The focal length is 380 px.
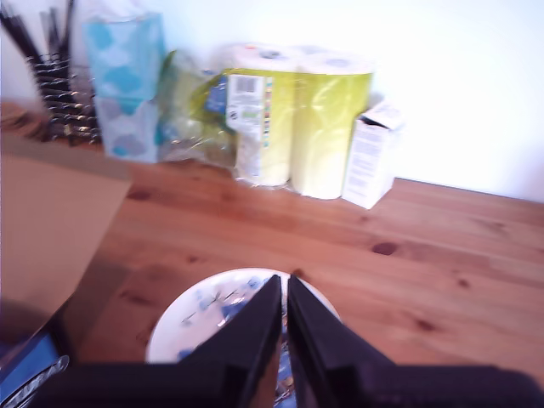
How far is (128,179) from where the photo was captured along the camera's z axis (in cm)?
39.4

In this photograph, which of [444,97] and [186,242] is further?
[444,97]

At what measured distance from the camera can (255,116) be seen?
1.957 ft

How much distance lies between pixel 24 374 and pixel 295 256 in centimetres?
33.5

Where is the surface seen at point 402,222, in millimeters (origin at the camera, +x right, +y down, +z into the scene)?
(201, 26, 620)

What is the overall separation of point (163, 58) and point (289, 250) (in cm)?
42.9

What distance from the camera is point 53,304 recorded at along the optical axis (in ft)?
1.101

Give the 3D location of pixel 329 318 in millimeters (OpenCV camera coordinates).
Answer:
(13, 29, 98)

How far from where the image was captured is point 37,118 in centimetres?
81.4

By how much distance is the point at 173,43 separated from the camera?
70.3 centimetres

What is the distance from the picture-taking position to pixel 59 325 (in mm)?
328

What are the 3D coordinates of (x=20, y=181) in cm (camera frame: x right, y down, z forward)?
(-26.3, -2.5, 39.6)

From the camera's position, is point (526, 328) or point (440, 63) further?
point (440, 63)

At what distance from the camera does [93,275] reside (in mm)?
496

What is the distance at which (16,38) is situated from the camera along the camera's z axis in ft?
2.261

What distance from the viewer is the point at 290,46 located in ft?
2.144

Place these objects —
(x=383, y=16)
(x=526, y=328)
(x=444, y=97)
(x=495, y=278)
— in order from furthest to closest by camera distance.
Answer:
(x=444, y=97), (x=383, y=16), (x=495, y=278), (x=526, y=328)

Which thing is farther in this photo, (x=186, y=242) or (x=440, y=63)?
(x=440, y=63)

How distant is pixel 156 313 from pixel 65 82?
0.561 meters

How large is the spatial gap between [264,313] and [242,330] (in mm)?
10

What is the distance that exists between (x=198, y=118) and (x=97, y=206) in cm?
36.0

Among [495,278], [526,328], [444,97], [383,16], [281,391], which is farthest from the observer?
[444,97]

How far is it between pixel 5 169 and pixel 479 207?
27.04 inches
